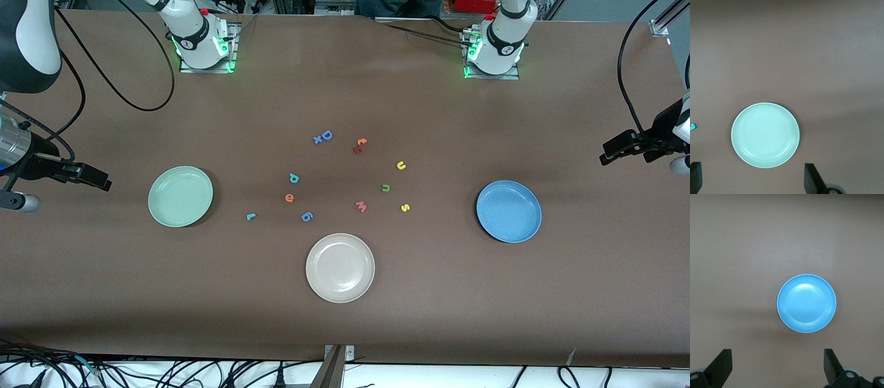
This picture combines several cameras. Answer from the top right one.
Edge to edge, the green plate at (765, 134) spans 8 inches.
